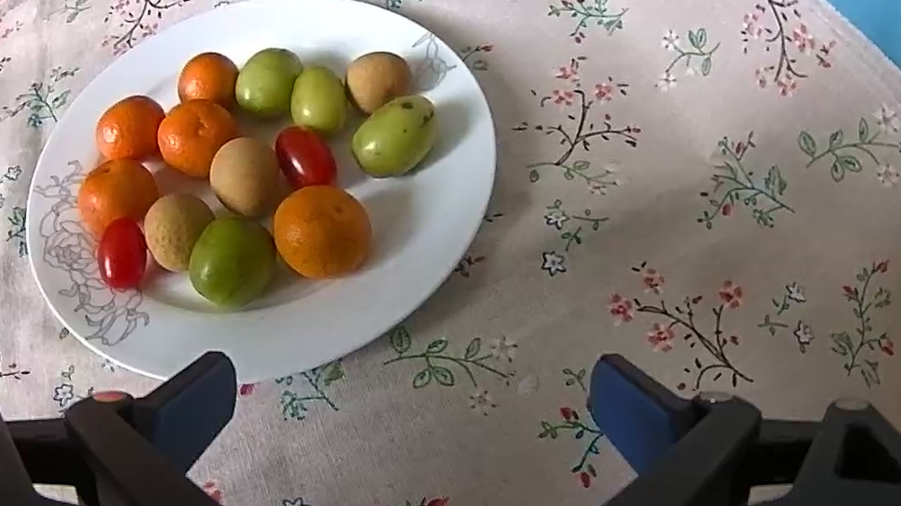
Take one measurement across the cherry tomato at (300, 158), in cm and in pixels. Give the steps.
Actual span ≈ 2.1 cm
Edge pixels: (280, 165), (329, 149)
Span in pixels = √((329 - 280)² + (165 - 149)²) = 52 px
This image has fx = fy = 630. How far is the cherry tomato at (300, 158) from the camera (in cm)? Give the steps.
Distance = focal length · actual span / span in pixels = 630 · 2.1 / 52 = 25.4 cm
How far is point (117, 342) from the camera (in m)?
0.209
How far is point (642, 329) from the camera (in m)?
0.220
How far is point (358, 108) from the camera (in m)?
0.270
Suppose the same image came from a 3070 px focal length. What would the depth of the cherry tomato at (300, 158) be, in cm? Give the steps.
Distance = focal length · actual span / span in pixels = 3070 · 2.1 / 52 = 124.0 cm
